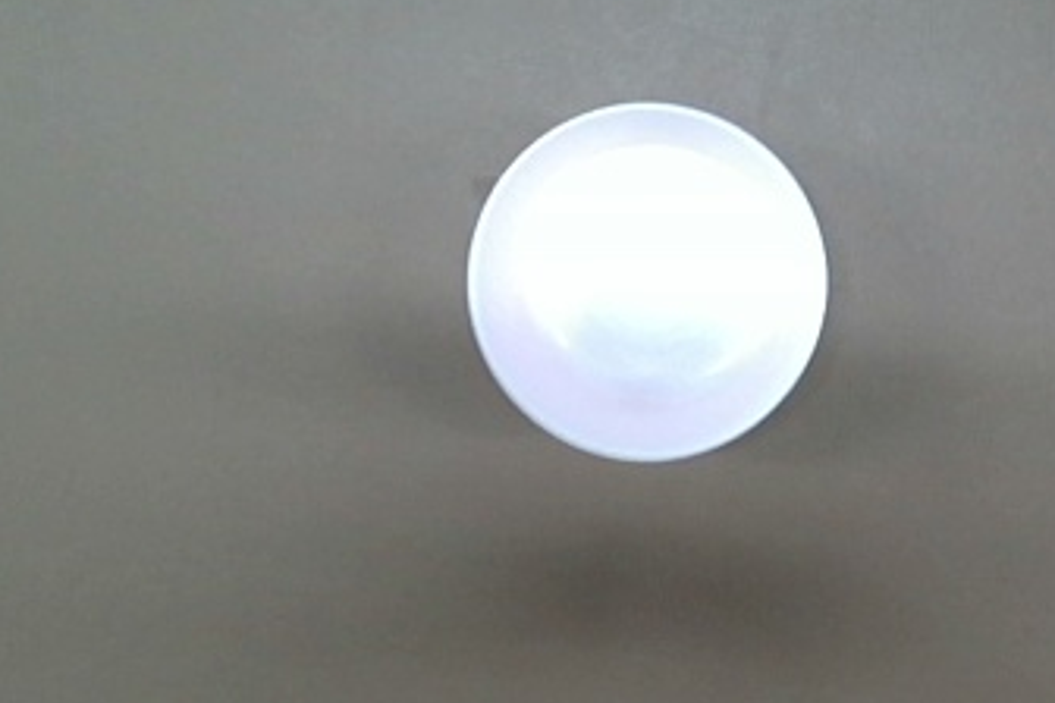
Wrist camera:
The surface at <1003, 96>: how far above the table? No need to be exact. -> Its height is 0 millimeters.
